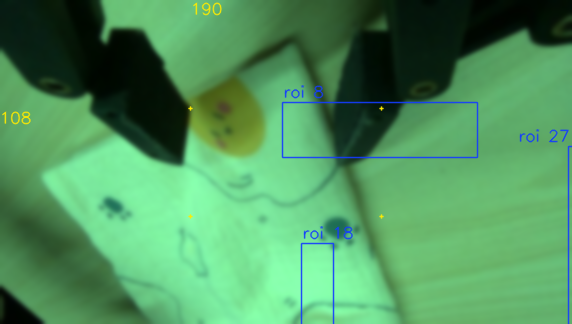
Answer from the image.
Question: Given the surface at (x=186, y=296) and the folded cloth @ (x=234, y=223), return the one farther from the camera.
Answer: surface at (x=186, y=296)

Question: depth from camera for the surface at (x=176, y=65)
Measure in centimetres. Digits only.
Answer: 12.0

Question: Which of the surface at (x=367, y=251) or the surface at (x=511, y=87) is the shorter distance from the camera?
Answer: surface at (x=511, y=87)

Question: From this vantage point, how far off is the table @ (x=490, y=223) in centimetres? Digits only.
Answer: 11.2

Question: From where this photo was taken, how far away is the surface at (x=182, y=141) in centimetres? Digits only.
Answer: 9.3

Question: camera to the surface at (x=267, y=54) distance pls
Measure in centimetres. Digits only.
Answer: 10.7

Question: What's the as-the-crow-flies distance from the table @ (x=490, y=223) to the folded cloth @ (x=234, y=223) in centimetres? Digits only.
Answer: 10.4

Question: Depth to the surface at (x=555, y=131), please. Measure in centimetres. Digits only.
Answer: 9.2

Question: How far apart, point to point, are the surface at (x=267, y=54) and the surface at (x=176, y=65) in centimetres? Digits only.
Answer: 4.1

